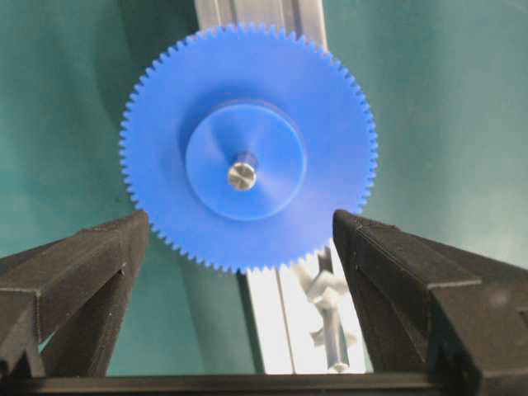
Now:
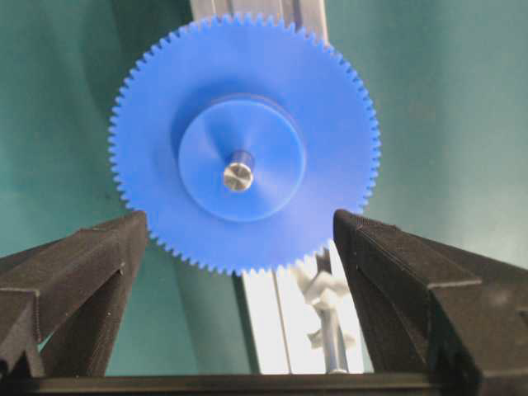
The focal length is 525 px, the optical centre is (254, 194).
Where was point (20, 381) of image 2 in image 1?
on the gripper
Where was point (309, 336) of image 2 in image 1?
[312, 334]
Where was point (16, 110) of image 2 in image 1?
[31, 116]
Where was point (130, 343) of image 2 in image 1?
[138, 343]
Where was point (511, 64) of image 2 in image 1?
[504, 69]
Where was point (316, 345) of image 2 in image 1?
[318, 343]
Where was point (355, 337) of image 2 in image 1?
[357, 336]
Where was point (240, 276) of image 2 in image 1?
[244, 275]
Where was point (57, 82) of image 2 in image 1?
[69, 89]
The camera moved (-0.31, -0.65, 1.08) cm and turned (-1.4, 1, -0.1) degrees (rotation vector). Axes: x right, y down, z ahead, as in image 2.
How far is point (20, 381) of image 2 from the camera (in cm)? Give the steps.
In image 1: it moves with the camera, so can't triangulate
Estimated depth ≈ 9.3 cm
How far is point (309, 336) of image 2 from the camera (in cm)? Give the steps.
In image 1: (312, 334)
Lens distortion: small
With the camera's turn undone = (312, 334) rotated by (1.4, -1, 0.1) degrees = (302, 320)
Parallax in y = 320 - 336 = -16 px
Pixels from centre = 320 - 194 = 126 px
Depth = (focal length × move down - pixels from centre × move ahead) / parallax = (525 × (-0.65) - 126 × 1.08) / (-16) = (-341.25 - 136.08) / (-16) = -477.33 / (-16) = 29.8 cm
